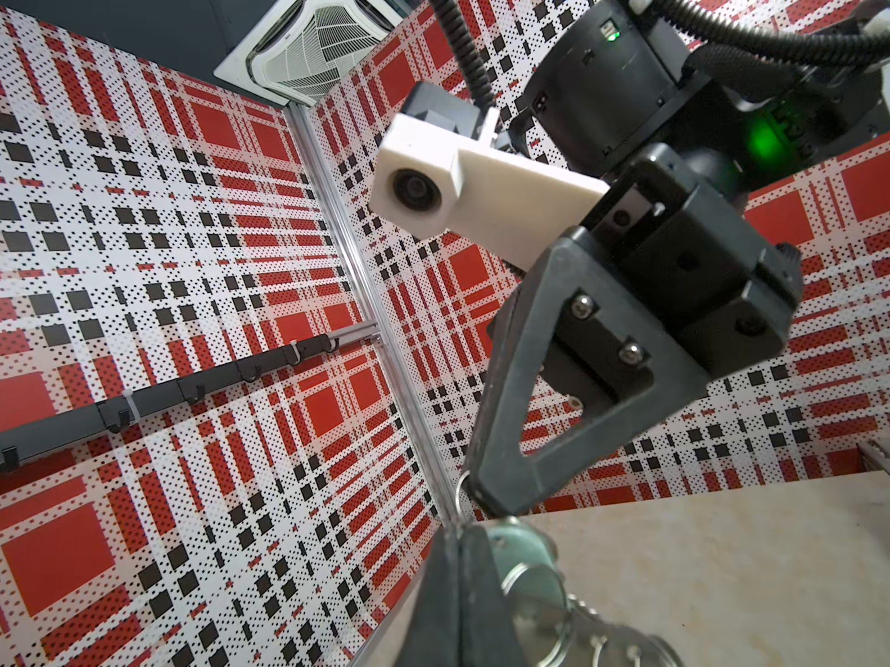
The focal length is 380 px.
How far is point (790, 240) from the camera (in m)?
0.553
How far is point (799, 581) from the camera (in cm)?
41.4
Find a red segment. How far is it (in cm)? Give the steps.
Position in the image: (60, 556)
Edge pixels: (44, 524), (75, 589)
Size in pixels = √((75 - 44)² + (589 - 524)²) = 72 px
True size ≈ 7.0 cm
Distance = focal length · true size / size in pixels = 380 · 7.0 / 72 = 36.9 cm
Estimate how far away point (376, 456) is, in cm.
78.2
